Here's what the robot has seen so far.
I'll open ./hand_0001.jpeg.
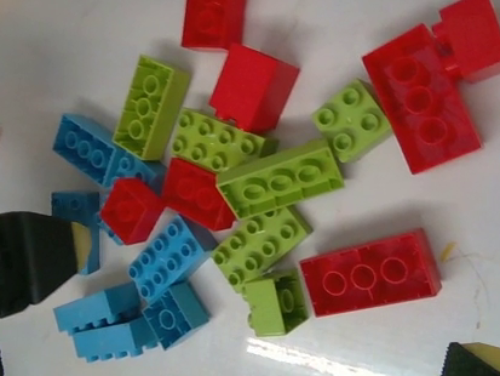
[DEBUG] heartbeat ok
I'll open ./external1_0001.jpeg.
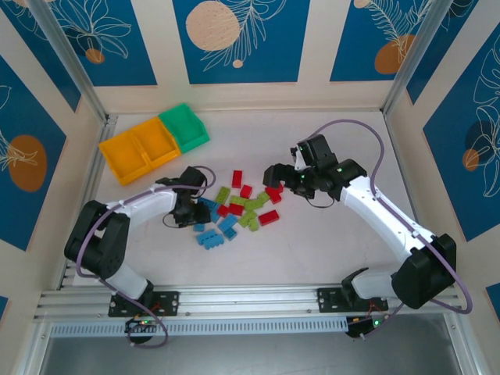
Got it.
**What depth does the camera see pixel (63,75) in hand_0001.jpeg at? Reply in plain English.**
Along the camera's viewing axis, pixel (63,75) in hand_0001.jpeg is 0.385 m out.

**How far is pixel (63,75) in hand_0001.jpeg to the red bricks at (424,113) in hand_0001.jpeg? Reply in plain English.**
The Euclidean distance from pixel (63,75) in hand_0001.jpeg to the red bricks at (424,113) in hand_0001.jpeg measures 0.289 m.

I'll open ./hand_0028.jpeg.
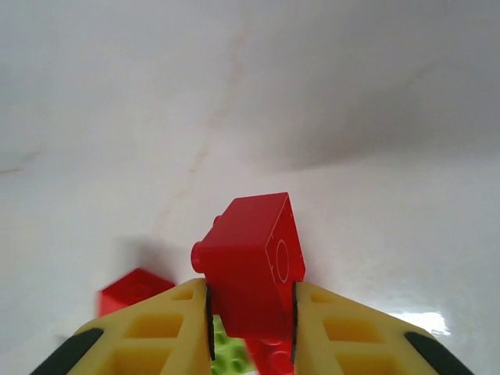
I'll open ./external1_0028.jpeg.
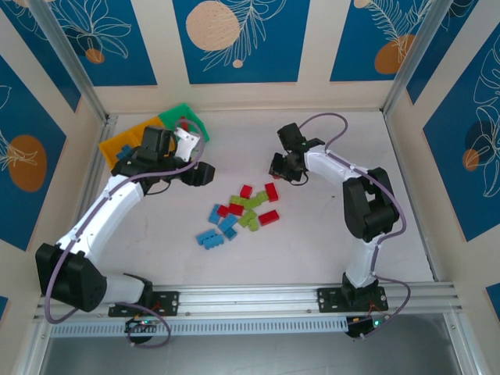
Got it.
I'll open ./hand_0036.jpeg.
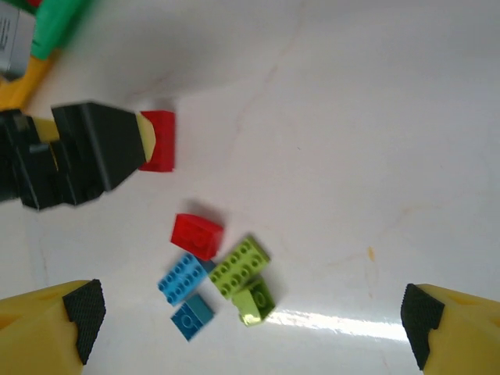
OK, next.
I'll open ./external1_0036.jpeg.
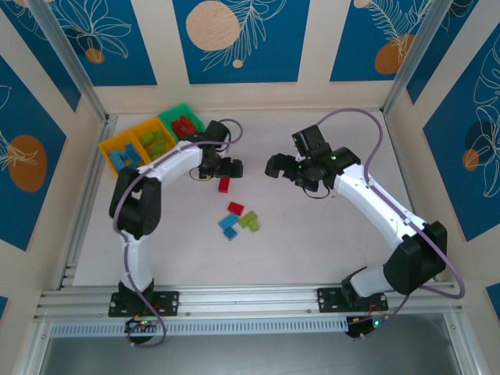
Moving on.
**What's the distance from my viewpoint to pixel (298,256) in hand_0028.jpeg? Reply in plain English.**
The distance from the camera to pixel (298,256) in hand_0028.jpeg is 0.102 m.

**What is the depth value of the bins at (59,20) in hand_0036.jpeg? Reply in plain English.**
The image puts the bins at (59,20) in hand_0036.jpeg at a depth of 0.356 m.

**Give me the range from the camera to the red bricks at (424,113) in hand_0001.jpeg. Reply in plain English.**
The depth of the red bricks at (424,113) in hand_0001.jpeg is 0.227 m.

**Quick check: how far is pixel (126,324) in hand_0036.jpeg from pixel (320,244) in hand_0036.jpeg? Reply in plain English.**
The Euclidean distance from pixel (126,324) in hand_0036.jpeg to pixel (320,244) in hand_0036.jpeg measures 0.278 m.

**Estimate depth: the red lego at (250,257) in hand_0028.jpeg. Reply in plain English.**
The red lego at (250,257) in hand_0028.jpeg sits 0.076 m from the camera.

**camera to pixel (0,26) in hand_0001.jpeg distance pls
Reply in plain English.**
The depth of pixel (0,26) in hand_0001.jpeg is 0.426 m.

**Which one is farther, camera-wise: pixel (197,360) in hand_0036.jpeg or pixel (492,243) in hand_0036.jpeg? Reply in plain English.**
Looking at pixel (197,360) in hand_0036.jpeg and pixel (492,243) in hand_0036.jpeg, the one further back is pixel (197,360) in hand_0036.jpeg.

